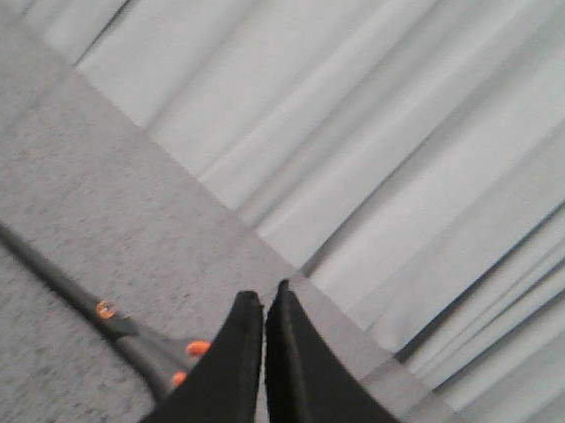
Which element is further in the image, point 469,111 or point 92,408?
point 469,111

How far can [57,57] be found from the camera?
1.715 ft

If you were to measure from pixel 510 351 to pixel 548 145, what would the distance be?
1.149 feet

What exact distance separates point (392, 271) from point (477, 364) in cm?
29.2

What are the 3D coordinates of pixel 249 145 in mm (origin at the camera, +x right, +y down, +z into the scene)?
(-41, -81, 597)

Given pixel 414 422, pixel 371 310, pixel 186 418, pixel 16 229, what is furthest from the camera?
pixel 371 310

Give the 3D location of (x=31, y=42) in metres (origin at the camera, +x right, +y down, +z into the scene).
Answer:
(-0.257, -0.173, 0.494)

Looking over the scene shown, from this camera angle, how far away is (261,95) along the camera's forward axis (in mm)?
590

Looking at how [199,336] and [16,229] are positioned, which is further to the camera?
[199,336]

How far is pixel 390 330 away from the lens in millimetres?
811

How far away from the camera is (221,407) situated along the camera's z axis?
0.229 feet

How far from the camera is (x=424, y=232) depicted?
0.69 m

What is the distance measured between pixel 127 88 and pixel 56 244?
31.0 centimetres

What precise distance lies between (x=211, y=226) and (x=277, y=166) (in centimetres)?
13.4

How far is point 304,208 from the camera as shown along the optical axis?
649 mm

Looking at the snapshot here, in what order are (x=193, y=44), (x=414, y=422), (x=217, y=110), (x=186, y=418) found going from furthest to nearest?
(x=414, y=422) → (x=217, y=110) → (x=193, y=44) → (x=186, y=418)

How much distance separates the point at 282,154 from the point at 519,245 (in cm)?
41.6

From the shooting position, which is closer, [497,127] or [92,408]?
[92,408]

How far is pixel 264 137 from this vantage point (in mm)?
594

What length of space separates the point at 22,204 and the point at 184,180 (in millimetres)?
284

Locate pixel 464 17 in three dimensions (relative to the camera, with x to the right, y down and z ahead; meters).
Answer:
(0.222, -0.237, 0.600)

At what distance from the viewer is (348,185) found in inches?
25.55

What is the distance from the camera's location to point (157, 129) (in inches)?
23.78
